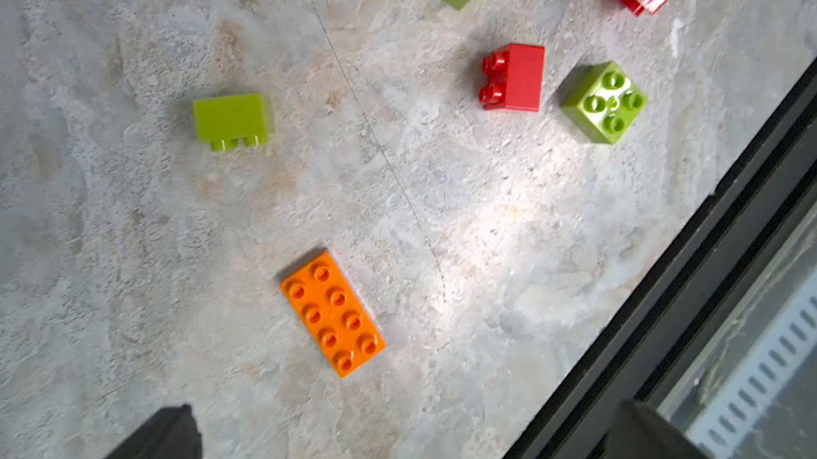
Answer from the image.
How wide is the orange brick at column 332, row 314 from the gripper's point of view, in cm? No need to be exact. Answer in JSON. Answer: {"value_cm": 3}
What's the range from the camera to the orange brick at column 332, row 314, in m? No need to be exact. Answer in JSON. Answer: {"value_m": 0.25}
